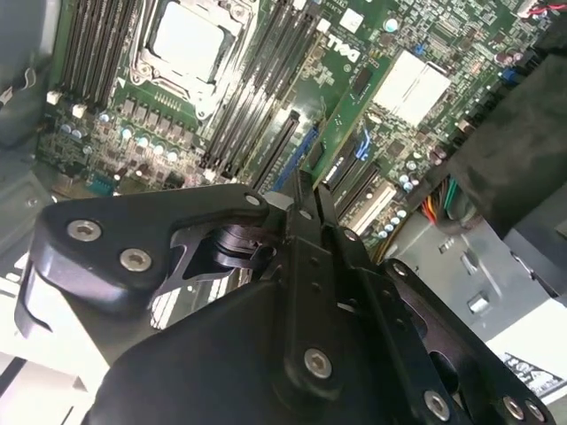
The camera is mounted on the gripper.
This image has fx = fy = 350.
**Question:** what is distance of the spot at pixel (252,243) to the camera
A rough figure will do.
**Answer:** about 5 in

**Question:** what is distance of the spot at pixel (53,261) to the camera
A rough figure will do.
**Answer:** about 3 in

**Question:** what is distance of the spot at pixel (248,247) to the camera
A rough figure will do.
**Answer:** about 5 in

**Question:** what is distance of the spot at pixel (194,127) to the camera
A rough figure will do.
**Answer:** about 12 in

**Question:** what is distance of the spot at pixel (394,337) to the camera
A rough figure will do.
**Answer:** about 3 in

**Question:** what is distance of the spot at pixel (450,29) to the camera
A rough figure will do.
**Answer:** about 10 in

